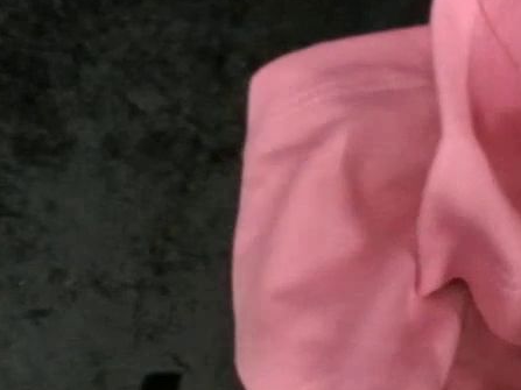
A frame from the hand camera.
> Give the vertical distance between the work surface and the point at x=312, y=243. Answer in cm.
About 3.3 centimeters
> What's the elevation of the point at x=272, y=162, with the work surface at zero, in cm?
About 2.1 centimeters
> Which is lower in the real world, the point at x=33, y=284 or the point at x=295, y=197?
The point at x=33, y=284
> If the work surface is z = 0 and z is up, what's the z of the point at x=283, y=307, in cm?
About 4.2 centimeters
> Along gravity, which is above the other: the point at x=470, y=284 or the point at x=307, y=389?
The point at x=307, y=389
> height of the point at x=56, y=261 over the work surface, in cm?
About 0.0 centimeters
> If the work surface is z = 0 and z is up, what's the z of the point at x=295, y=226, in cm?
About 3.2 centimeters
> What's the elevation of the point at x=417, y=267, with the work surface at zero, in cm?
About 2.9 centimeters
